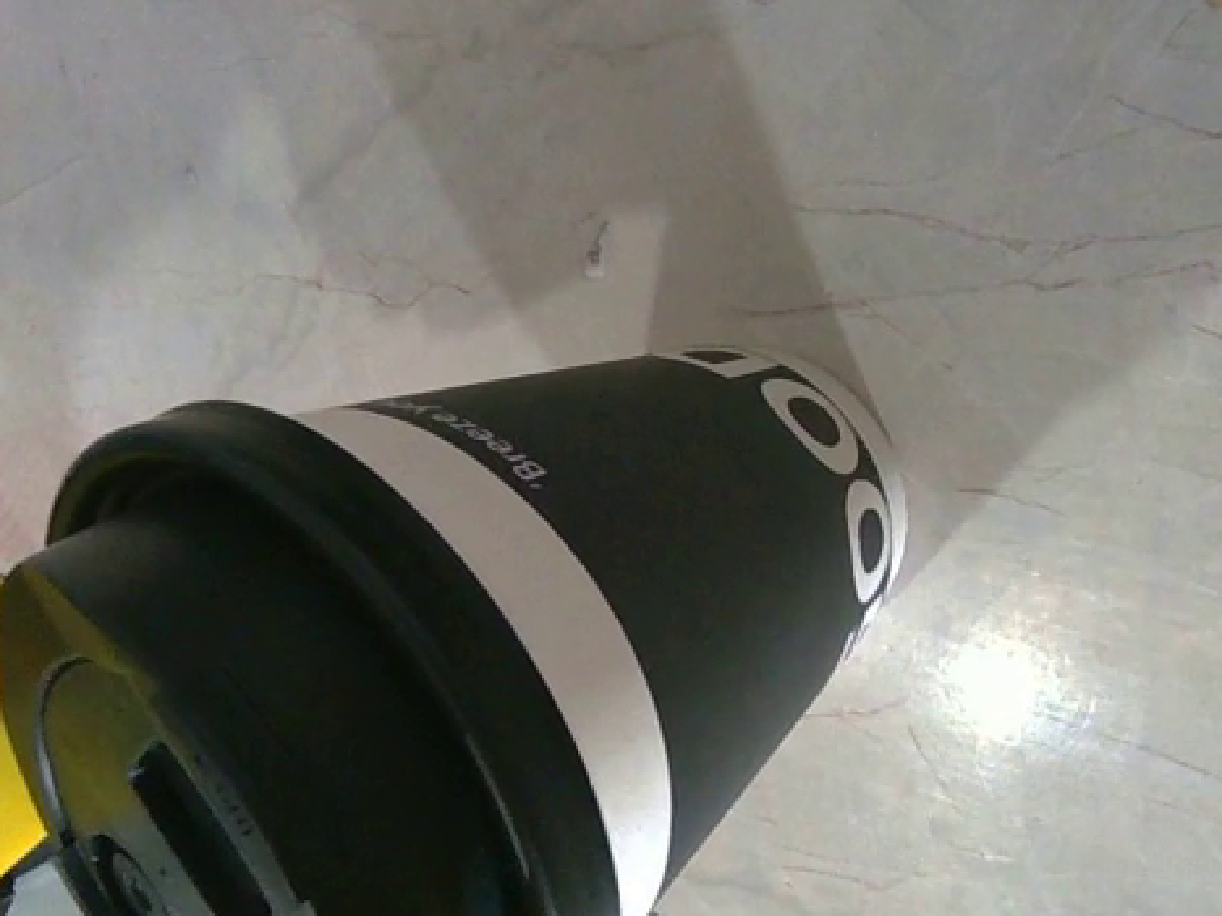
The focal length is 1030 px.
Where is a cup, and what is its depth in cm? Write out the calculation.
Pixel: (558, 582)
Edge pixels: (114, 434), (706, 833)
Span in the image = √((706 − 114)² + (833 − 434)²) = 714 px
True span ≈ 7.8 cm
Depth = focal length × true span ÷ span in the image = 1030 × 7.8 ÷ 714 = 11.3 cm
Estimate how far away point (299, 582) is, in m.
0.10
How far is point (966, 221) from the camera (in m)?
0.16
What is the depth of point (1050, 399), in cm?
16.1
